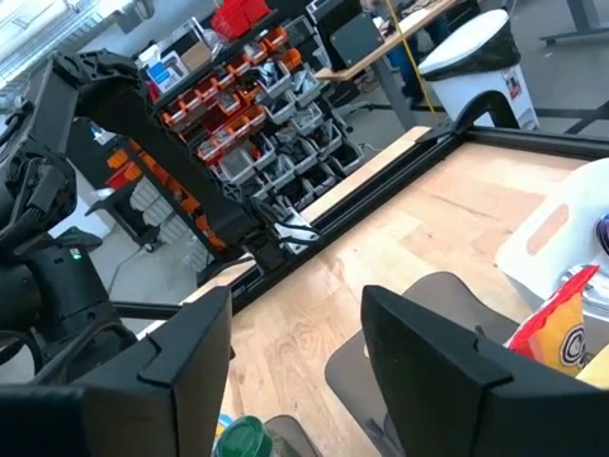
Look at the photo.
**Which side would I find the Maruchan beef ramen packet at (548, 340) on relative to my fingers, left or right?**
right

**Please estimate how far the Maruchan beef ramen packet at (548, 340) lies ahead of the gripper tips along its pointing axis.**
7.2 centimetres

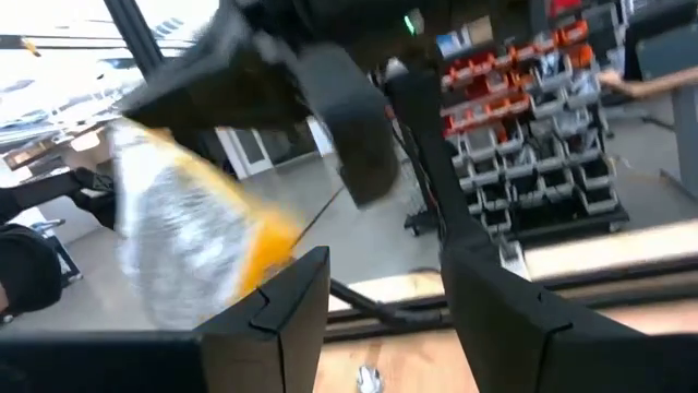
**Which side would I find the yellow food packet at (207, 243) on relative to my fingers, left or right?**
left

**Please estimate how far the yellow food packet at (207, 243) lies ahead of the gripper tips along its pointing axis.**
3.0 centimetres

